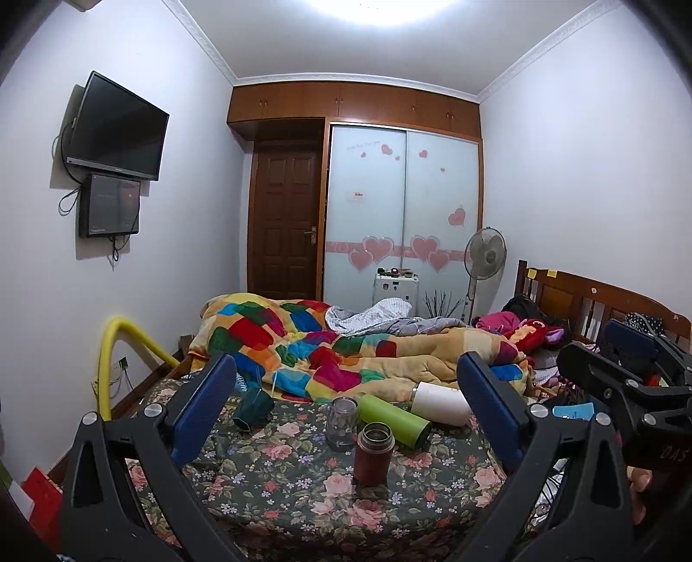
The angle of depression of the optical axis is 13°.
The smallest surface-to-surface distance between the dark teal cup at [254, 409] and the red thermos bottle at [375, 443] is 23.2 cm.
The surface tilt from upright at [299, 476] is 90°.
